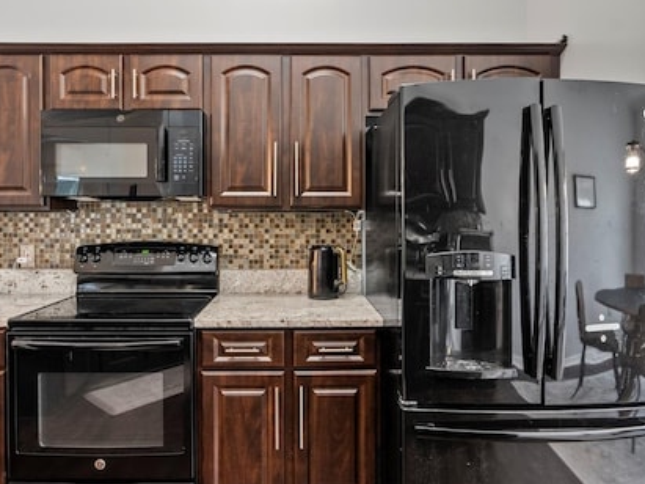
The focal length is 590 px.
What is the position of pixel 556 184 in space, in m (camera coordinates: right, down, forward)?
(0.78, -0.19, 1.97)

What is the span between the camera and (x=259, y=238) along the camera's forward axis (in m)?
3.19

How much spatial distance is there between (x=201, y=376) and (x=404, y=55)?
179 centimetres

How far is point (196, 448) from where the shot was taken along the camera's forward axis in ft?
8.16

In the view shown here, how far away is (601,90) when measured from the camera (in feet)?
6.44

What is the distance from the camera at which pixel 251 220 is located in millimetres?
3189

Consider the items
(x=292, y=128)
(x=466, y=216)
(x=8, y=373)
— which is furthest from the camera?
(x=292, y=128)

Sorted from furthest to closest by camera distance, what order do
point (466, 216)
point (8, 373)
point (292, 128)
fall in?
point (292, 128), point (8, 373), point (466, 216)

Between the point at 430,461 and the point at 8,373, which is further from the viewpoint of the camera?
the point at 8,373

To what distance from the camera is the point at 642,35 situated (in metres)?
2.20

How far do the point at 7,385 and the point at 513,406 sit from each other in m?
2.01

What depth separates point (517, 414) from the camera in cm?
203

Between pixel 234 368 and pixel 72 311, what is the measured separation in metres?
0.80

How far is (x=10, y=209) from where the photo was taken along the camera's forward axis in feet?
9.40

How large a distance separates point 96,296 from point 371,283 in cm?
146

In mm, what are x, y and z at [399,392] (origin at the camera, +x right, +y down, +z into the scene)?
(275, 539, 2155)

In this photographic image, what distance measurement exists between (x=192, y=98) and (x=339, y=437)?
1732 mm

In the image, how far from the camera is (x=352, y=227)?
10.5 ft

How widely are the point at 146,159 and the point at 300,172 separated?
2.45 ft

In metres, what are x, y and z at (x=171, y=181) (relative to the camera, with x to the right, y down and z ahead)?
(-0.72, -0.29, 2.77)

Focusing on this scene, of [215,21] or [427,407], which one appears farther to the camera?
[215,21]

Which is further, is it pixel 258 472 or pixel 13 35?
pixel 13 35

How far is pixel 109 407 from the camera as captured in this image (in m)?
2.44
